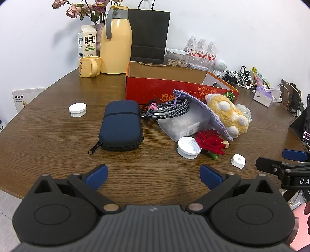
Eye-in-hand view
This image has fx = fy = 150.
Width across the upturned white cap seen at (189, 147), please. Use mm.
36mm

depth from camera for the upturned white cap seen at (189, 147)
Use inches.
8.8in

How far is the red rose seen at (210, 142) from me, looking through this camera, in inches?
8.9in

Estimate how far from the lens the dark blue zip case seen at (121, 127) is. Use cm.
23.1cm

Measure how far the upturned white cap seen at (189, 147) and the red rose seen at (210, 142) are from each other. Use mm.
37mm

